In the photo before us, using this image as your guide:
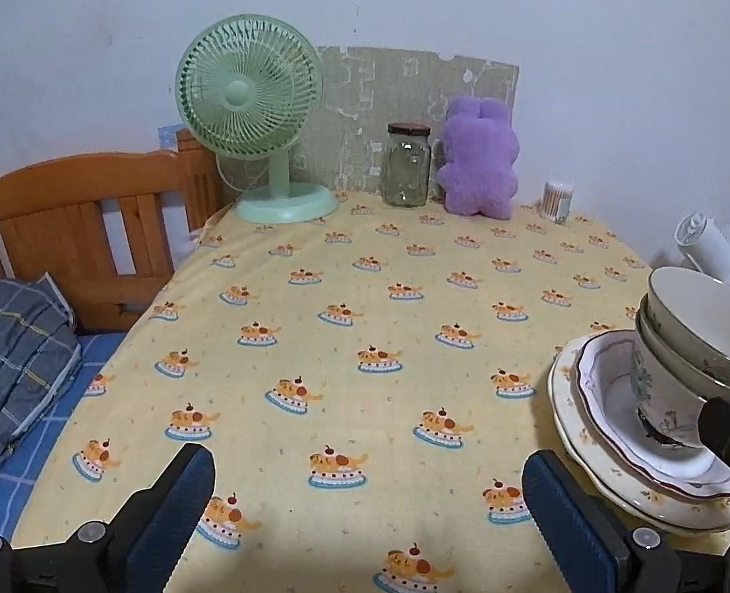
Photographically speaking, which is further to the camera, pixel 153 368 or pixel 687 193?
pixel 687 193

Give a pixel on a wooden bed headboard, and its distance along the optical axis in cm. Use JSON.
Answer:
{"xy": [78, 223], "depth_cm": 75.8}

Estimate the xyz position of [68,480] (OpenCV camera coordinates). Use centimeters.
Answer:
(-21.3, 12.5, 21.0)

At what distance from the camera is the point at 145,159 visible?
69.1cm

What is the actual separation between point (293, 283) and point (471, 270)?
0.219 meters

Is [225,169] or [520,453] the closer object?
[520,453]

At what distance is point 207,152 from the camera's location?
0.690 metres

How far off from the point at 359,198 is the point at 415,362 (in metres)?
0.447

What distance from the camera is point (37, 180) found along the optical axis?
27.09 inches

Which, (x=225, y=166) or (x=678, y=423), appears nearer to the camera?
(x=678, y=423)

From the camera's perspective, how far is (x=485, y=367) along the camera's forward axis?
33.8 cm

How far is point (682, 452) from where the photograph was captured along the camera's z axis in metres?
0.216

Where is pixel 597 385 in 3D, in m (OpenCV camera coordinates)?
(0.173, 0.062, 0.260)

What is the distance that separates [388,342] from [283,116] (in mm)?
338

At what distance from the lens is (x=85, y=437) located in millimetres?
246

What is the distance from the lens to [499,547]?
0.640 feet

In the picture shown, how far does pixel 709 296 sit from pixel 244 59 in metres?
0.552

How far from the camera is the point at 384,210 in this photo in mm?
668
